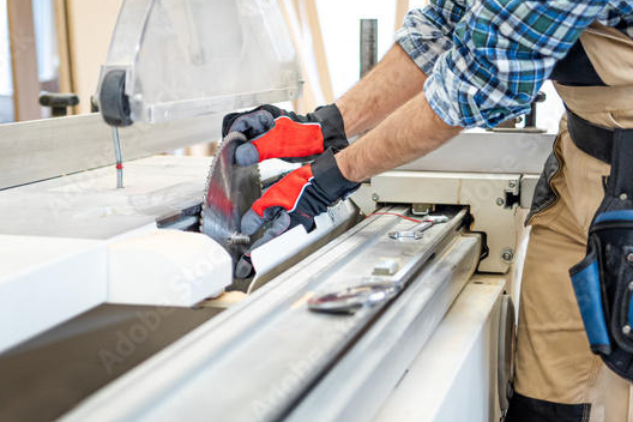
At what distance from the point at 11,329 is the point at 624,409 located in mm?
885

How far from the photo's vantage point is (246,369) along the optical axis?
76 centimetres

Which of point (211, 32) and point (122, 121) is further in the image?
point (211, 32)

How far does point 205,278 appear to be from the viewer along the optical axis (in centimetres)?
109

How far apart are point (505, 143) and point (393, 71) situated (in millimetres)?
276

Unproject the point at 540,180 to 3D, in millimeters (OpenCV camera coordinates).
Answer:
(394, -57, 1488)

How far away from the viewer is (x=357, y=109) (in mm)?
1569

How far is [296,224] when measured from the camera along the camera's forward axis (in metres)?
1.45

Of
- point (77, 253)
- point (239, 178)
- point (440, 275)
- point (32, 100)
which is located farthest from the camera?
point (32, 100)

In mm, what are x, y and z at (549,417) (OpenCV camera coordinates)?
(369, 328, 1376)

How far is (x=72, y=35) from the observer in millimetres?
3971

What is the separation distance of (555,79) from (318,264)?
0.48m

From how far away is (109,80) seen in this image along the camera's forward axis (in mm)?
1076

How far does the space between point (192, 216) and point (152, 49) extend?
317 millimetres

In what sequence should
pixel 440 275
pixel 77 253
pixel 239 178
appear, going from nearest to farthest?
pixel 77 253, pixel 440 275, pixel 239 178

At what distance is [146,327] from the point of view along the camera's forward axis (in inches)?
54.2

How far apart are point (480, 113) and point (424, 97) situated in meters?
0.09

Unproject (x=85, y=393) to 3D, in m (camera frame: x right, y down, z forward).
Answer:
(-0.42, 0.33, 1.45)

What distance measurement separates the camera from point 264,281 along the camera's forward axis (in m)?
1.53

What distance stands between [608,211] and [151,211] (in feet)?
2.24

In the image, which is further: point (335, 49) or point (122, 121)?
point (335, 49)

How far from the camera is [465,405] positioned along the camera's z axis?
3.59 feet
